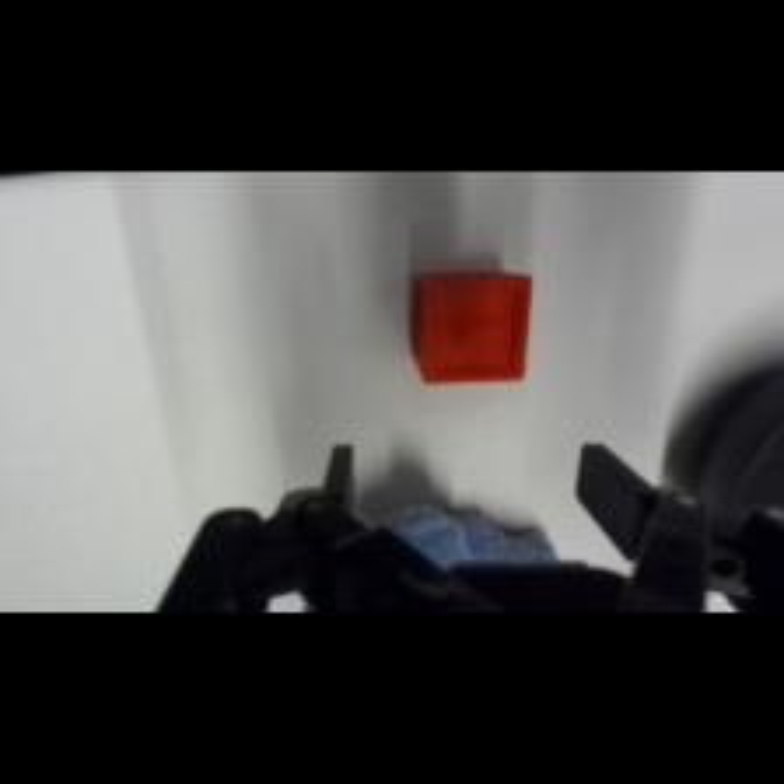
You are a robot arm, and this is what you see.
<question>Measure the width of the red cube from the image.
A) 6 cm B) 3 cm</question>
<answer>A</answer>
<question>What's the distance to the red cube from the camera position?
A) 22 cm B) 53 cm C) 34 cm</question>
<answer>A</answer>
